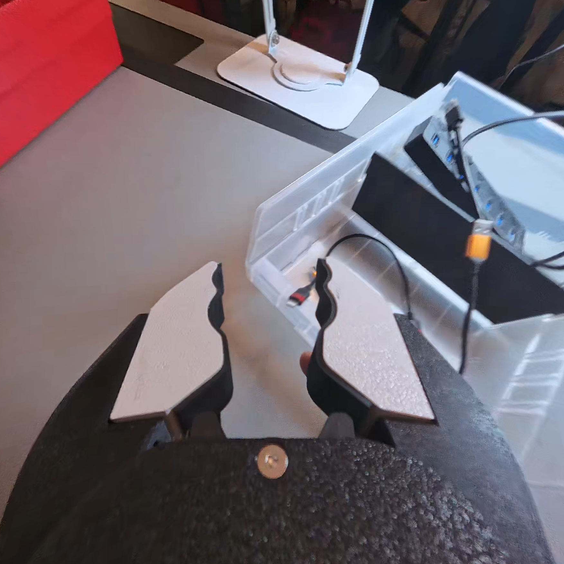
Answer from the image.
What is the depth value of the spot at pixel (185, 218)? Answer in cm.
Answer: Around 28 centimetres.
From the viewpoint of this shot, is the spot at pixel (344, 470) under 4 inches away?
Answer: yes
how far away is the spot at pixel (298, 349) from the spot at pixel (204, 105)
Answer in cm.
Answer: Looks like 36 centimetres.
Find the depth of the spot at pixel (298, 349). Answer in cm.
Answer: About 23 centimetres from the camera.
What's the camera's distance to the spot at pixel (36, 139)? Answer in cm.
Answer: That's 30 centimetres.
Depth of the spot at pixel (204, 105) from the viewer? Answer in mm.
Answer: About 357 millimetres.
